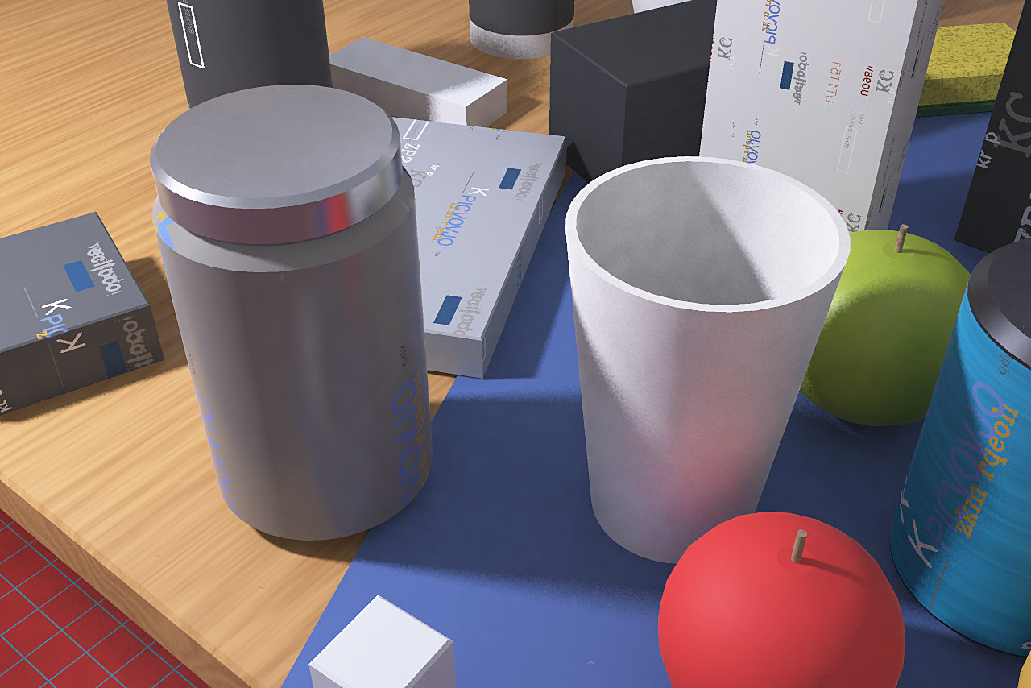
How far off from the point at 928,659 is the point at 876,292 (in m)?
0.120

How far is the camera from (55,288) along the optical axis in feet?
1.435

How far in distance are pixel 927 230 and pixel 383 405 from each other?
30.2cm

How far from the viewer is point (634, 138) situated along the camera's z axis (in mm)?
510

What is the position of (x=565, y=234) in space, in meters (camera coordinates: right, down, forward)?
(0.023, -0.051, 0.515)

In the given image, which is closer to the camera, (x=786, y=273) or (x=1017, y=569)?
(x=1017, y=569)

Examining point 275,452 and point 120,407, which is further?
point 120,407

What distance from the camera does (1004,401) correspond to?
28.7 centimetres

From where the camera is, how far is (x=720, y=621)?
0.282 m

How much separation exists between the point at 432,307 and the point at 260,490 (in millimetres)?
116

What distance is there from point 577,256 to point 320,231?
2.75 inches

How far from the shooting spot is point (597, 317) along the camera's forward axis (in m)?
0.306

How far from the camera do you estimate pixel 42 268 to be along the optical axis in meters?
0.448

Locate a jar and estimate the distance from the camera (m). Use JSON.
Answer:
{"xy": [299, 304], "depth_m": 0.303}

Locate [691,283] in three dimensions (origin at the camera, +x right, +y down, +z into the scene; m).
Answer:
(0.058, -0.020, 0.365)

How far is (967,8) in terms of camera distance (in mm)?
726

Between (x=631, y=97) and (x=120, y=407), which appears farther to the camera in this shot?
(x=631, y=97)

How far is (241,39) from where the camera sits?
0.514m

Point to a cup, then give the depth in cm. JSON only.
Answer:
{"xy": [689, 365], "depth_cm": 29.7}
